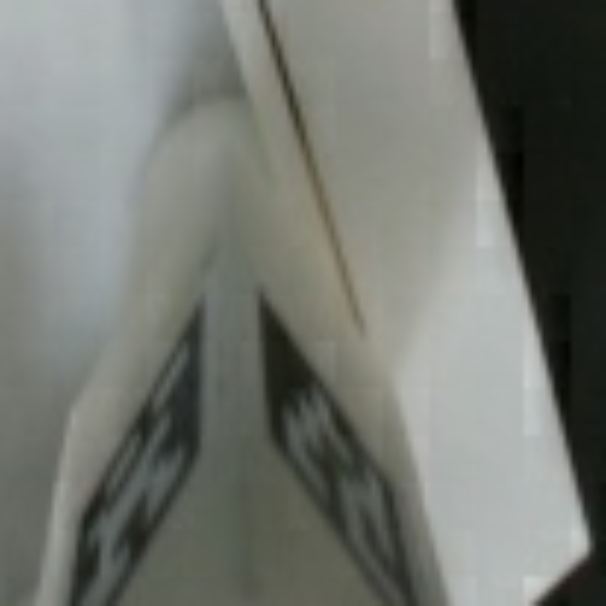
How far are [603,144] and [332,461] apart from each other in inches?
3.16

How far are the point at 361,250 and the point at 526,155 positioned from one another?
42mm

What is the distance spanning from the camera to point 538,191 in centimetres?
15.2

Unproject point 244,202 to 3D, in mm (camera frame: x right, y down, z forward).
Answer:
(-7, -7, 109)

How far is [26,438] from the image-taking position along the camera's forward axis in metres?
0.150

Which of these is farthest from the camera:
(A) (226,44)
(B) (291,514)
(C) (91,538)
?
(A) (226,44)

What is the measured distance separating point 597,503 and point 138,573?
108 millimetres

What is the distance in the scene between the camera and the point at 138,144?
0.464 feet

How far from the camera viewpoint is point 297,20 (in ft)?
0.372

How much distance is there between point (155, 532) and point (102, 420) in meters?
0.031

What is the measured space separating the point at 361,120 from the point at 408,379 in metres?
0.021

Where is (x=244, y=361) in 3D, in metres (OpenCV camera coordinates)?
(-0.005, 0.003, 0.083)

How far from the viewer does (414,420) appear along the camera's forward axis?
0.415ft

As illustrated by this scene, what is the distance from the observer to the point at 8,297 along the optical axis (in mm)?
145

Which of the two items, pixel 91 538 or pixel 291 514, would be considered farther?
pixel 91 538

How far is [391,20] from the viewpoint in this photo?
0.376 ft

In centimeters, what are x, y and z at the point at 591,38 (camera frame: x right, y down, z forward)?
(4.5, -2.3, 14.7)

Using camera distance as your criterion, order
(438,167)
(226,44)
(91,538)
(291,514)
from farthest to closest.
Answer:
1. (226,44)
2. (438,167)
3. (91,538)
4. (291,514)

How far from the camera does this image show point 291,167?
11.8cm

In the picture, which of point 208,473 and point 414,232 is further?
point 414,232

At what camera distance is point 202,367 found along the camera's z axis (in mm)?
89

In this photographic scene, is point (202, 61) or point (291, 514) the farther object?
point (202, 61)

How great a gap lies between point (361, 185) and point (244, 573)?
6.0 cm
